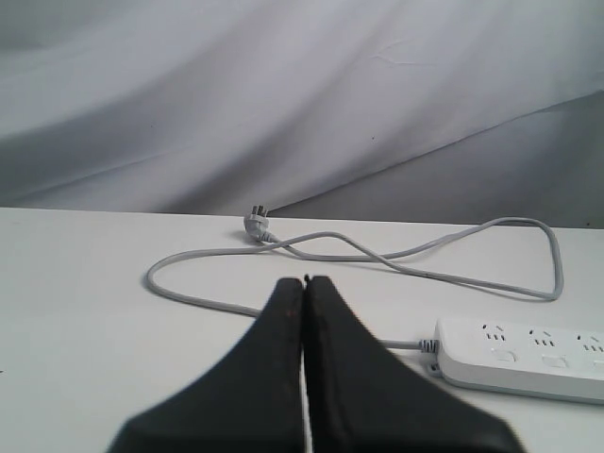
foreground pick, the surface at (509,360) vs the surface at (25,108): surface at (509,360)
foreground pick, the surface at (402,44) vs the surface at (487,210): surface at (402,44)
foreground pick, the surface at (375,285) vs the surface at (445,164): surface at (375,285)
